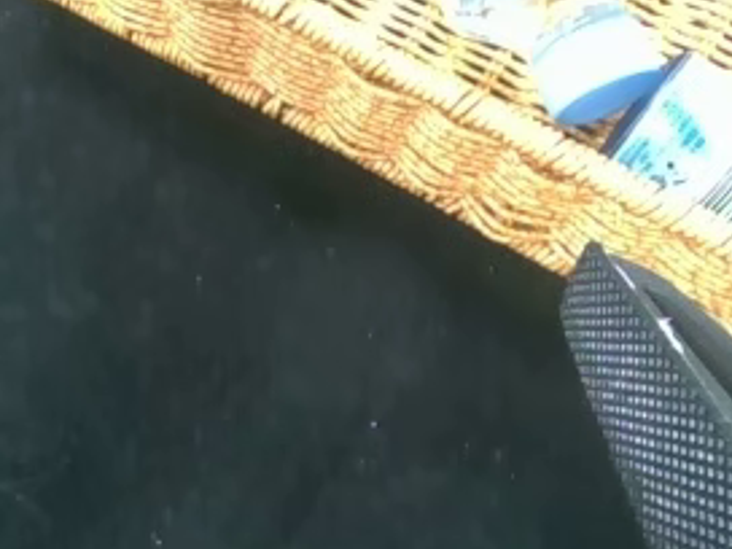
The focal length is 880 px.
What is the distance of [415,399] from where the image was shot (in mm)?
283

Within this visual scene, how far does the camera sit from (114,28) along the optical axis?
306 millimetres

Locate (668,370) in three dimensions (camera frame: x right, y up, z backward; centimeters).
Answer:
(3.4, -1.1, -10.8)

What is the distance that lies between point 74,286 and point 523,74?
167mm

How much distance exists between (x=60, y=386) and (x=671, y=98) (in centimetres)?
19.8

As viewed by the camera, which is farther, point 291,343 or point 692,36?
point 692,36

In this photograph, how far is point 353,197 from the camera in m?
0.30

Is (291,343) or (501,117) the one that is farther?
(291,343)

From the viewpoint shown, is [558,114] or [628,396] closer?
[628,396]

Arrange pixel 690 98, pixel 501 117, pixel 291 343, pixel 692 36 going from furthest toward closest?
pixel 692 36 > pixel 291 343 > pixel 690 98 > pixel 501 117

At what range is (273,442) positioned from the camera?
0.27 metres

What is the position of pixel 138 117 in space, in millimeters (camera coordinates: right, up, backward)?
(-80, 56, -302)

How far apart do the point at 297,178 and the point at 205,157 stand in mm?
33

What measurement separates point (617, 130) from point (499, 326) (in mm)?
68

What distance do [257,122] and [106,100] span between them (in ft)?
0.18

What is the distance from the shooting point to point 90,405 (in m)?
0.27

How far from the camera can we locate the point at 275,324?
0.28 meters

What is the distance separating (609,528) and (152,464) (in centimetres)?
13.9

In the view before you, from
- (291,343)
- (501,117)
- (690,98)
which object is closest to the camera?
(501,117)

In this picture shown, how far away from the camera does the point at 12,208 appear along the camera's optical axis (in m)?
0.29

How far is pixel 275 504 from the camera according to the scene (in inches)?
10.54

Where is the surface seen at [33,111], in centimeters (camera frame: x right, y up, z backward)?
(-11.8, 5.9, -29.9)

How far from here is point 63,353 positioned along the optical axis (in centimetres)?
27.4
